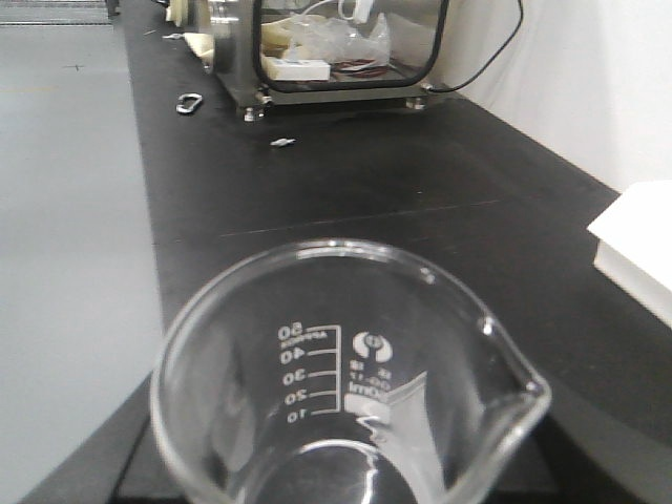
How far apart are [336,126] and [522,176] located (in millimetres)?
371

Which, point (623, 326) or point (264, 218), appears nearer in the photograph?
point (623, 326)

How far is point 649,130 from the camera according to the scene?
32.83 inches

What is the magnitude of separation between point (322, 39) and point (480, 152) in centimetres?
42.2

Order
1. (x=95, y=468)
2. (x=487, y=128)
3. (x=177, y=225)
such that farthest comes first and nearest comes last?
1. (x=487, y=128)
2. (x=177, y=225)
3. (x=95, y=468)

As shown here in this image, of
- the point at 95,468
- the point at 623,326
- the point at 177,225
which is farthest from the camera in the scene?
the point at 177,225

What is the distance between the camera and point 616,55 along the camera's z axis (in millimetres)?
869

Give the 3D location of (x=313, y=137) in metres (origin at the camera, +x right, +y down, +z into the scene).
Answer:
(-0.043, -0.190, 0.998)

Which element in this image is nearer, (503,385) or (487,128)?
(503,385)

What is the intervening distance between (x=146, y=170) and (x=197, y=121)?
0.771ft

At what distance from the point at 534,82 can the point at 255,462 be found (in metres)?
1.084

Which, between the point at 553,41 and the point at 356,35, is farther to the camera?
the point at 356,35

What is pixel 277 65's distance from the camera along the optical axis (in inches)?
41.29

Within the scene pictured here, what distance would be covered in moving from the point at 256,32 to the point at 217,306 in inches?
36.20

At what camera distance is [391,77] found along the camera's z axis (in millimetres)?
1145

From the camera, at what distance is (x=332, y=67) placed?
1146 millimetres

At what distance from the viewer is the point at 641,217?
2.110 feet

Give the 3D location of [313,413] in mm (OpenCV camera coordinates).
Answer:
(-5, 39, 115)

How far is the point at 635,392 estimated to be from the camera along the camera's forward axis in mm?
542

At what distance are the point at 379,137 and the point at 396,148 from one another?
0.193 ft

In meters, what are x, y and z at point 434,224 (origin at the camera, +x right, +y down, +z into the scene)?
(0.145, -0.017, 0.765)

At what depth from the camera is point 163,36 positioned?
1508mm

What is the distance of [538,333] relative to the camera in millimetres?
604
